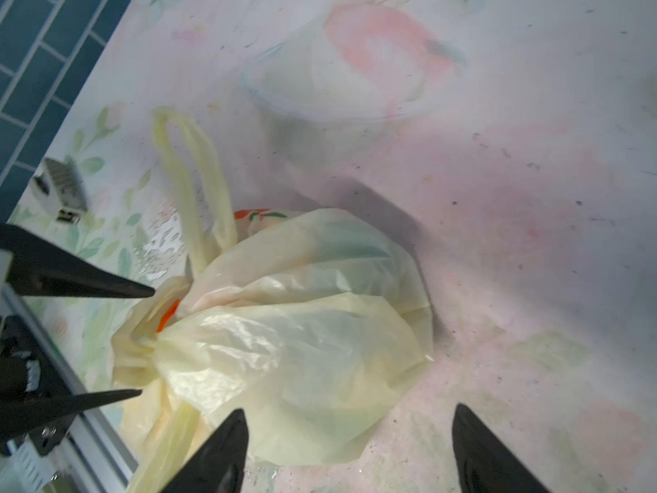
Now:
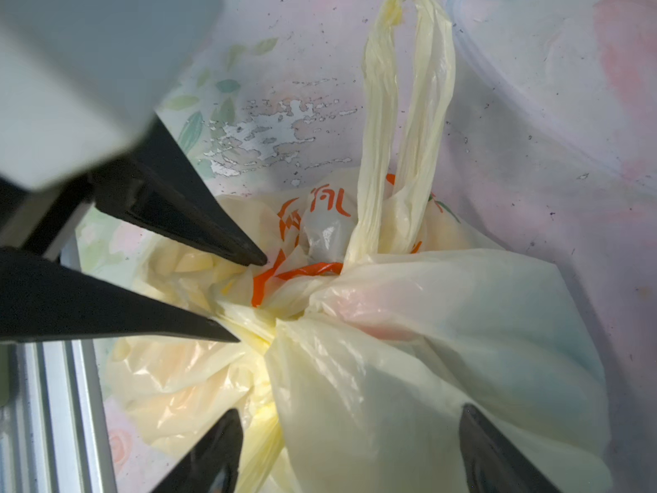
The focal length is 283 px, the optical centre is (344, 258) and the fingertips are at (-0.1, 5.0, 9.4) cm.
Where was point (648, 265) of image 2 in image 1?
[424, 161]
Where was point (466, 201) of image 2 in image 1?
[300, 196]
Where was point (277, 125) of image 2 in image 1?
[175, 223]
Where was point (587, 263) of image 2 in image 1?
[391, 184]
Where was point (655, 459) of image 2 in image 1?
[483, 273]
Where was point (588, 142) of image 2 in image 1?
[358, 110]
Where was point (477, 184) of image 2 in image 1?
[306, 180]
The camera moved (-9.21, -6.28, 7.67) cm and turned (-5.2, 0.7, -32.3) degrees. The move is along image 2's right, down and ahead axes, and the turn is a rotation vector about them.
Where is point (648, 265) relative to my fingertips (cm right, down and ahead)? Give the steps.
Same point in image 1: (424, 161)
Lens distortion: small
With the camera's turn undone = (424, 161) rotated by (5.2, -0.7, 32.3) degrees = (470, 192)
Disparity in x = 470 - 648 = -178 px
Pixels from centre = 470 - 344 = 126 px
Depth = (focal length * move right - pixels from centre * move ahead) / disparity = (283 * (-9.21) - 126 * 7.67) / (-178) = (-2606.43 - 966.42) / (-178) = -3572.85 / (-178) = 20.1 cm
Right of the camera = (x - centre x) * depth / focal length = (648 - 344) * 20.1 / 283 = 21.6 cm
Down from the camera = (y - centre y) * depth / focal length = (265 - 258) * 20.1 / 283 = 0.5 cm
Offset = (right, down, depth) - fingertips = (21.6, 0.5, 20.1) - (-0.1, 5.0, 9.4) = (21.7, -4.5, 10.7) cm
Between the fingers? no
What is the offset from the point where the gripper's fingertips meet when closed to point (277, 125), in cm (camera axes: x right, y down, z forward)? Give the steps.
Same point in image 1: (175, 223)
Lens distortion: small
With the camera's turn undone = (175, 223) rotated by (5.2, -0.7, 32.3) degrees = (219, 108)
Disparity in x = 219 - 277 = -58 px
Pixels from centre = 219 - 344 = -125 px
Depth = (focal length * move right - pixels from centre * move ahead) / disparity = (283 * (-9.21) - (-125) * 7.67) / (-58) = (-2606.43 - (-958.75)) / (-58) = -1647.68 / (-58) = 28.4 cm
Right of the camera ≈ -6.8 cm
Down from the camera ≈ -12.6 cm
Offset = (right, down, depth) - fingertips = (-6.8, -12.6, 28.4) - (-0.1, 5.0, 9.4) = (-6.7, -17.6, 19.0) cm
Between the fingers? no
